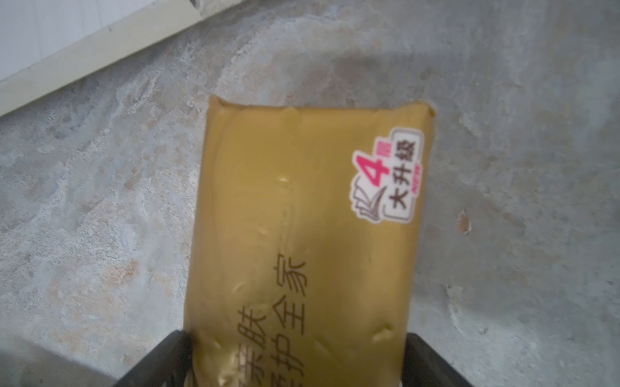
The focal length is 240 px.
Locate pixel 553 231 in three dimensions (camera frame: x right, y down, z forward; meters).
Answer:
(0.124, 0.019, 0.132)

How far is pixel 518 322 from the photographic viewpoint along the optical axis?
0.429 ft

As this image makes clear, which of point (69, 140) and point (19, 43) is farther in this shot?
point (69, 140)

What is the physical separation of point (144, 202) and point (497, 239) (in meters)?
0.227

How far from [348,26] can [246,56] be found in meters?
0.068

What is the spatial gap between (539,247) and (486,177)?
0.042 metres

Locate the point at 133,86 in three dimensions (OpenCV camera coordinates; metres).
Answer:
(-0.136, -0.076, 0.176)

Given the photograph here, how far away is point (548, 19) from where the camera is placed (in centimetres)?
13.9

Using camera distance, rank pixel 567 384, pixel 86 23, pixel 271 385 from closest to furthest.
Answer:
pixel 271 385, pixel 86 23, pixel 567 384

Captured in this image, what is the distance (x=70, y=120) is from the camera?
0.602 feet

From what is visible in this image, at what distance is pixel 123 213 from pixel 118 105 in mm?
79

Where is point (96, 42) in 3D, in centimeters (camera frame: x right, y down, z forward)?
(-9.7, -6.4, 10.4)

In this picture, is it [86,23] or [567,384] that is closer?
[86,23]

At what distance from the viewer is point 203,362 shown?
0.079m

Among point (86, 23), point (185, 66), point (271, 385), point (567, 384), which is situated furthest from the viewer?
point (185, 66)

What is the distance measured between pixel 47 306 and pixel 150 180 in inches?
5.40

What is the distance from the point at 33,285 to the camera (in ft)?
0.590

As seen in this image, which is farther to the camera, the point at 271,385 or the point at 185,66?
the point at 185,66

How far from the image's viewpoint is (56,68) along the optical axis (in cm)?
11.0

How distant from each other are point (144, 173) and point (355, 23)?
173 millimetres

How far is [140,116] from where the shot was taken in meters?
0.173

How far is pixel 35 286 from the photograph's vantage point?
179 mm

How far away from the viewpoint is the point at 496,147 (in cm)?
13.8
